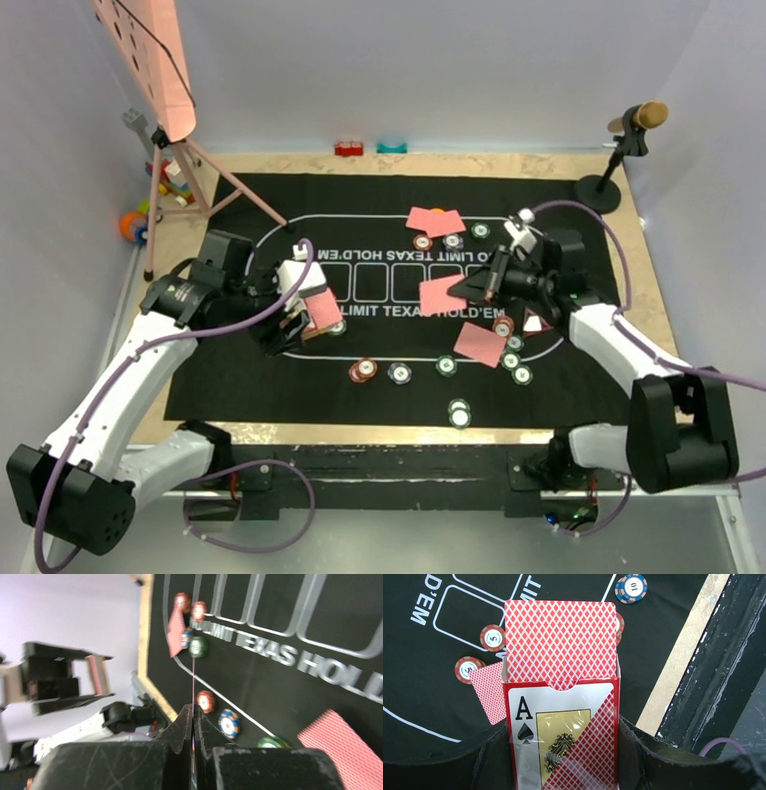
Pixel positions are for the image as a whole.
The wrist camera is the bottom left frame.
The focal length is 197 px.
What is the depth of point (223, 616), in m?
0.319
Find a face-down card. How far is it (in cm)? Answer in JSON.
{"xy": [347, 746], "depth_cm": 17.7}
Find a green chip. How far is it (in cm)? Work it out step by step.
Position in the image: (197, 645)
Edge pixels: (196, 657), (200, 636)
Size in the image = √((200 − 196)² + (657 − 636)²) = 21 px
Actual size ≈ 4.0 cm
Distance from the camera = focal length × actual size ÷ size in the image = 197 × 4.0 ÷ 21 = 37.5 cm
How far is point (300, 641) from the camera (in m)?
0.214
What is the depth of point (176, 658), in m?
0.484
